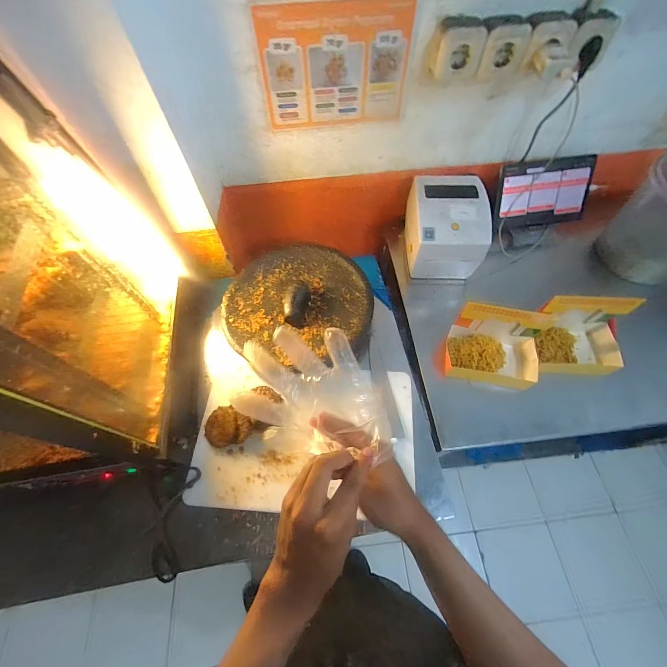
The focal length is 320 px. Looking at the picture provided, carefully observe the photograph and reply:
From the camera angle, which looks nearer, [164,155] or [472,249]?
[164,155]

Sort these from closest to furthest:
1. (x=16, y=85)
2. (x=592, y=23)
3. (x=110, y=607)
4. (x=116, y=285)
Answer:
1. (x=16, y=85)
2. (x=116, y=285)
3. (x=592, y=23)
4. (x=110, y=607)

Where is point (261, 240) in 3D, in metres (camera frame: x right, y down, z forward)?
(-0.206, -0.266, 0.926)

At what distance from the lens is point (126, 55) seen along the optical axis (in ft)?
1.512

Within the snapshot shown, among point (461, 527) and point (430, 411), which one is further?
point (461, 527)

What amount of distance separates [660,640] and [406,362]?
1.658 metres

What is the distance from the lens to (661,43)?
2.097 feet

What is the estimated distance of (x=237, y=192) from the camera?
0.818 metres

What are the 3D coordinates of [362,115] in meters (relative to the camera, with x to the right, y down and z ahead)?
(0.064, -0.480, 0.714)

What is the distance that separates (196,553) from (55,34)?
83.4 centimetres

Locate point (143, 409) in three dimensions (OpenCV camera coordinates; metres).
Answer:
(-0.332, 0.132, 0.565)

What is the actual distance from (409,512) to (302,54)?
77.5 cm

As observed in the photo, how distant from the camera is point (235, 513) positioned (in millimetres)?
611

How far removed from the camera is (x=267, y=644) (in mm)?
287

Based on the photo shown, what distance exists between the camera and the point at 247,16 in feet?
1.808

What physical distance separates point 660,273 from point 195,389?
3.614 ft

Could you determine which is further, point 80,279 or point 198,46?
point 198,46

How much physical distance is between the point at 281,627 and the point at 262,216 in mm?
845

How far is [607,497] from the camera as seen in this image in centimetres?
131.0

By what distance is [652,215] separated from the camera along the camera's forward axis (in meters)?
0.728

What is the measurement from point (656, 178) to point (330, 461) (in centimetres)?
94.7

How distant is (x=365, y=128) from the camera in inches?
29.14

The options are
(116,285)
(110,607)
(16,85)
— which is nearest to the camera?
(16,85)
